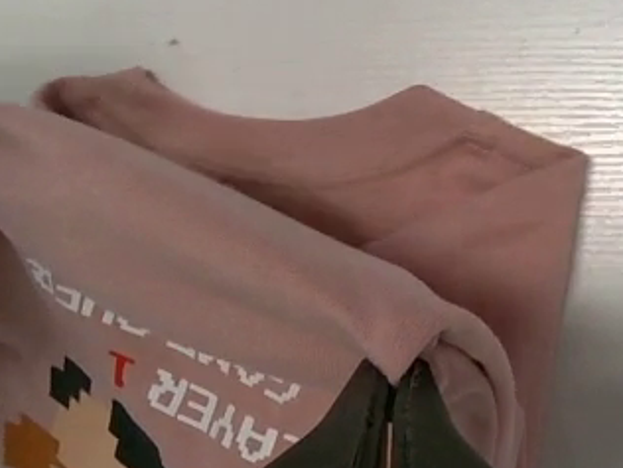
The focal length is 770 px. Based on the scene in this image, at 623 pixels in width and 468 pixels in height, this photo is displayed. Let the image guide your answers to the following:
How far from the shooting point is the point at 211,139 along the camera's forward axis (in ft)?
1.08

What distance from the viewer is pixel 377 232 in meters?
0.29

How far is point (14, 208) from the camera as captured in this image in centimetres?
25.3

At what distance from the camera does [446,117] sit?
0.917ft

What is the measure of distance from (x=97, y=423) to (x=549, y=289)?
174 mm

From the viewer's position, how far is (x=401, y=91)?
0.29 meters

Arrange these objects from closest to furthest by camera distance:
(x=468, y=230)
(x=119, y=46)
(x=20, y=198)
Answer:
(x=20, y=198) → (x=468, y=230) → (x=119, y=46)

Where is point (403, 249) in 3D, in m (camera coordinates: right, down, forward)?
(0.034, 0.006, 0.285)

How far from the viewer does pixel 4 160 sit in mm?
255

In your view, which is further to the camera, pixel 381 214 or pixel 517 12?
pixel 381 214

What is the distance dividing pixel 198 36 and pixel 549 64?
0.15m

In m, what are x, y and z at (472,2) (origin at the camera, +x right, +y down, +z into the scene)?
(0.058, -0.082, 0.276)

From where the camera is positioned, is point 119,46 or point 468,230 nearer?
point 468,230

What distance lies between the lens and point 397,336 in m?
0.14

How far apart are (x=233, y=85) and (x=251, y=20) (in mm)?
27

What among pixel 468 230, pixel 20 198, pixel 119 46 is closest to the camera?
pixel 20 198

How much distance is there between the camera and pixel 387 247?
28.8cm

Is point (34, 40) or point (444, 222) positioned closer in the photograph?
point (444, 222)

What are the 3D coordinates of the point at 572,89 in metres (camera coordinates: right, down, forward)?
(0.089, -0.049, 0.258)

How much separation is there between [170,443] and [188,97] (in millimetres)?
144

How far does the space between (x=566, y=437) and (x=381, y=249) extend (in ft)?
0.32

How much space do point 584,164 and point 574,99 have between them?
0.02 m

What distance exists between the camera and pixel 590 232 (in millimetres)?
254
